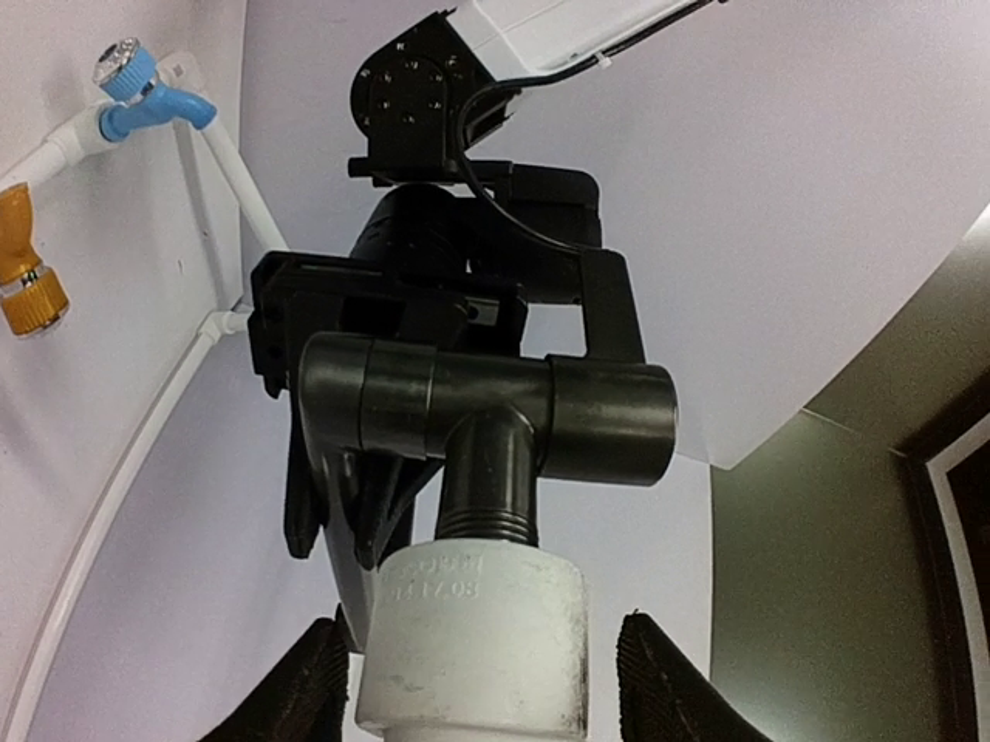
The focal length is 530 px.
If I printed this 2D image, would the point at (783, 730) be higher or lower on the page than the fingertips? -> In the 2D image, the point at (783, 730) appears lower than the fingertips.
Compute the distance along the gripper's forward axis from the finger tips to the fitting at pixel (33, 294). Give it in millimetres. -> Looks like 141 mm.
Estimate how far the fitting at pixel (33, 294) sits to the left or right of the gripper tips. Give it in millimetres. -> Best guess: 235 mm to the left.
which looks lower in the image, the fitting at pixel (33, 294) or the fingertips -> In the image, the fingertips appear lower than the fitting at pixel (33, 294).
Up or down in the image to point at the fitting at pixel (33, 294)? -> Head up to aim at the fitting at pixel (33, 294).
